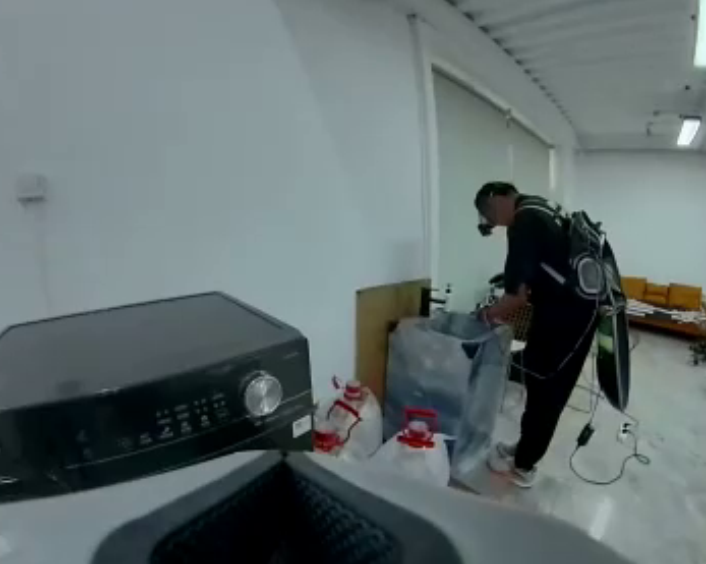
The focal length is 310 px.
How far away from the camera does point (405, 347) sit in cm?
161.9

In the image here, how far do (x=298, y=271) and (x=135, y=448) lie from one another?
104.7 centimetres

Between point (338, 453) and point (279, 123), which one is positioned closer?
point (338, 453)

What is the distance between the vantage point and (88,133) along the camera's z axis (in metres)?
0.702

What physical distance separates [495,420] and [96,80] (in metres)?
2.469

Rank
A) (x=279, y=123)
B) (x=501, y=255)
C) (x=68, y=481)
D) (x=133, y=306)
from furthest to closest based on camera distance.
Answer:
1. (x=501, y=255)
2. (x=279, y=123)
3. (x=133, y=306)
4. (x=68, y=481)

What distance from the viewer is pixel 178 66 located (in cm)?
85.4

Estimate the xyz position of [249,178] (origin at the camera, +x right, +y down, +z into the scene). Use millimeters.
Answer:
(-387, -404, 1103)

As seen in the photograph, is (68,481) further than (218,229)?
No

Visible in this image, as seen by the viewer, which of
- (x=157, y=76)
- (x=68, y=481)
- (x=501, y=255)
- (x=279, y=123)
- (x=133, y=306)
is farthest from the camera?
(x=501, y=255)

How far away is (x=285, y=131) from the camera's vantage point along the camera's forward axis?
118.2cm

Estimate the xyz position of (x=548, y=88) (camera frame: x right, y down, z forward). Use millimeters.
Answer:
(2152, -2041, 2836)

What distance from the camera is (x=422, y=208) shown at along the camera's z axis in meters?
1.840

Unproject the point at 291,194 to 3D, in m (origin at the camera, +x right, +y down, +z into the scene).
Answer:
(-0.246, -0.367, 1.239)

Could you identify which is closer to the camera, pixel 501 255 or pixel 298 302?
pixel 298 302

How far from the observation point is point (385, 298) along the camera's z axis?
1670 mm

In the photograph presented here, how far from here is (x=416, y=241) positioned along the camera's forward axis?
1829mm

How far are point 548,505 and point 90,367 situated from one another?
1928 millimetres

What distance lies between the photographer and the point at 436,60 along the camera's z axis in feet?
6.454

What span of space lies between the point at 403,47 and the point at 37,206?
6.477 ft

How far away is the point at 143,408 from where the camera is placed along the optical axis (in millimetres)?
296

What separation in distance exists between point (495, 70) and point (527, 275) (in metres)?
2.140

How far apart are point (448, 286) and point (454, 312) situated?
164 mm
